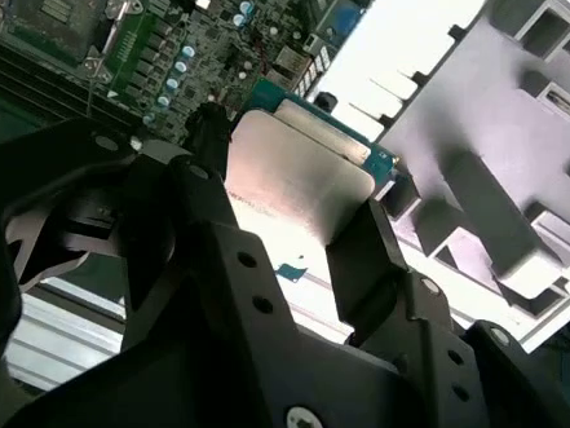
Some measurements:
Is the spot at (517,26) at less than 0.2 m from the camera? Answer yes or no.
No
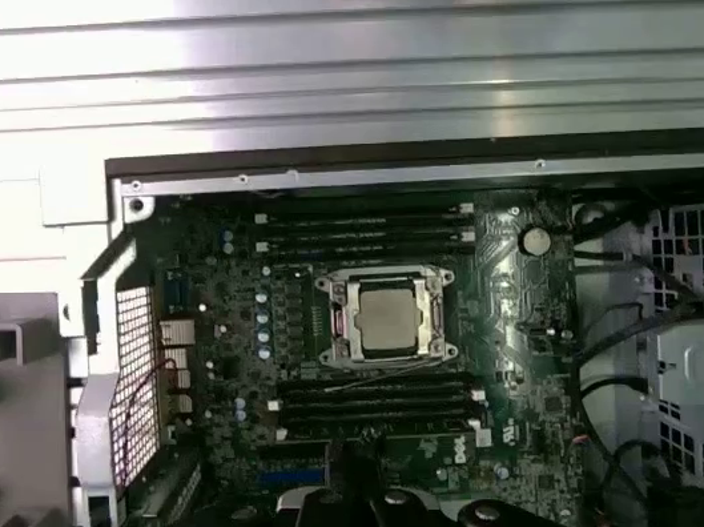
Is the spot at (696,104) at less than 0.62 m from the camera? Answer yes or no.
Yes
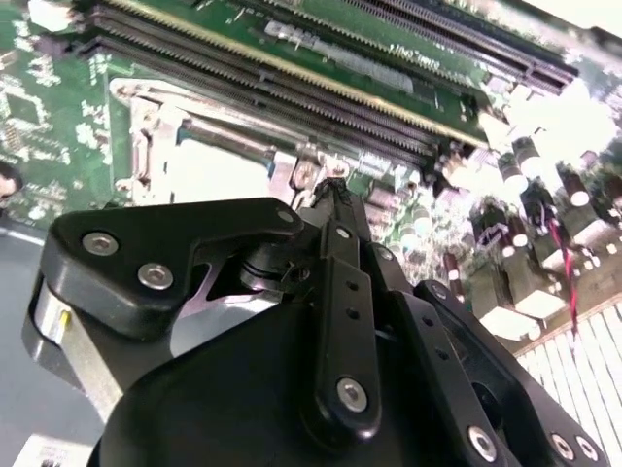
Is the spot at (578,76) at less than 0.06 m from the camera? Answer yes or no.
No
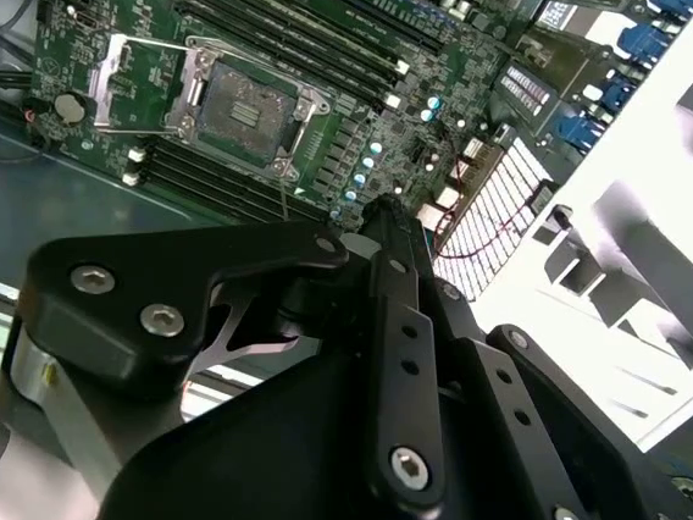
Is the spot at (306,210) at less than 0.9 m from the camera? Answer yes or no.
Yes
